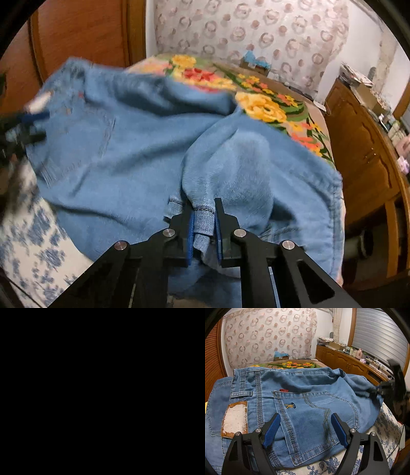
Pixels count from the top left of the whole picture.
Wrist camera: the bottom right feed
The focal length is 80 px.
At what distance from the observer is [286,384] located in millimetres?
183

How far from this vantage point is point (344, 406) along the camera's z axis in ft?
0.520

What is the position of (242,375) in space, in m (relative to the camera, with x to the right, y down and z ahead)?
(-0.138, -0.042, 0.129)

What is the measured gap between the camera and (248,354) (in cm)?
123.3

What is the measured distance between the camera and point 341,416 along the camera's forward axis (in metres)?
0.135

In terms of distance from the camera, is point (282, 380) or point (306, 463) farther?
point (282, 380)

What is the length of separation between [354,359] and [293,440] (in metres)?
1.519

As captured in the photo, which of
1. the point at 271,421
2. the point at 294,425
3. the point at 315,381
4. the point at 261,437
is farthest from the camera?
the point at 315,381

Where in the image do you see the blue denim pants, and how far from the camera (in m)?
[302,390], 0.192 m

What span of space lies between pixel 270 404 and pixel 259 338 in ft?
5.899

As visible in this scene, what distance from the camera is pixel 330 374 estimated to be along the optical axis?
23.7 centimetres

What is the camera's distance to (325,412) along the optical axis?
0.135 meters

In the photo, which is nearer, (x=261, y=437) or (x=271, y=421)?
(x=261, y=437)

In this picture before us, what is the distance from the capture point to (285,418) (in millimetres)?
121

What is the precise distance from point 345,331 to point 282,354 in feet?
5.386

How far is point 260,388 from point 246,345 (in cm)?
179.0

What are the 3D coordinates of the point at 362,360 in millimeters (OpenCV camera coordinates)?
(1021, -608, 1065)

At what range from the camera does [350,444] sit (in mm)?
51
